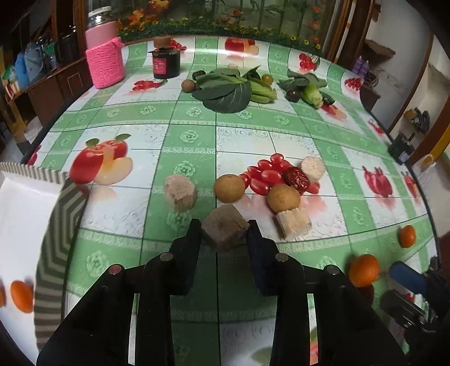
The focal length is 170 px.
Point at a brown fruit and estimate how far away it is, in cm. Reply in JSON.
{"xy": [283, 197], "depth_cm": 13.1}
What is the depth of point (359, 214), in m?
0.16
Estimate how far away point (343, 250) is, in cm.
13.1
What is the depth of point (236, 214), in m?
0.11
